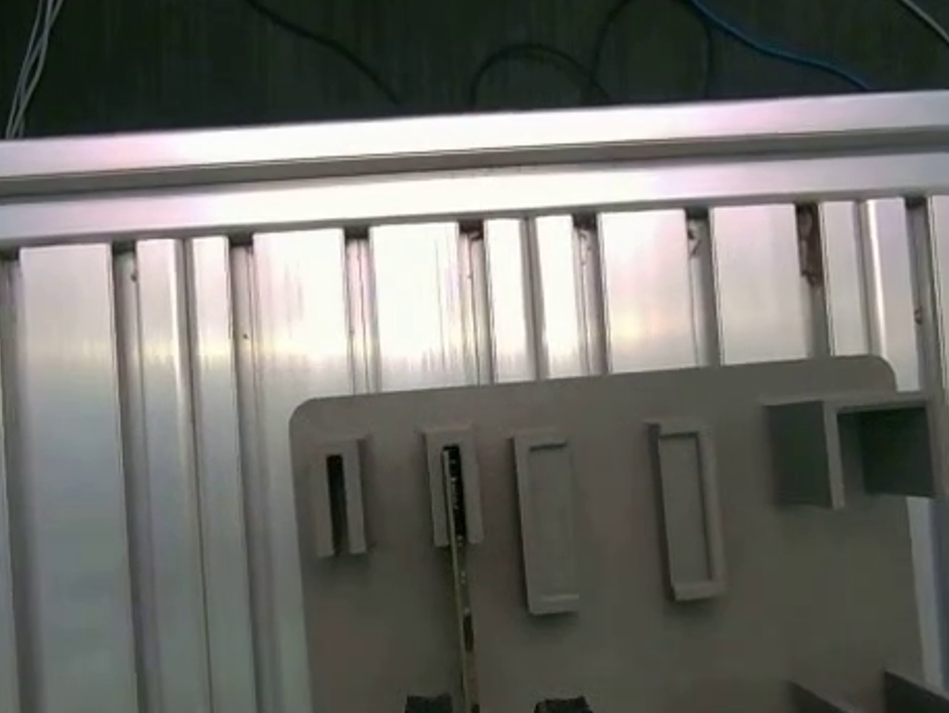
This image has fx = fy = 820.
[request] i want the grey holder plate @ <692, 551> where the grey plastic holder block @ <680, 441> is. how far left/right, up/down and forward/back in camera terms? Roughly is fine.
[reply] 4 mm left / 36 mm up / 2 mm forward
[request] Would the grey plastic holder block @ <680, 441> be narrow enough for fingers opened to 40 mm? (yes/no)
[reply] yes
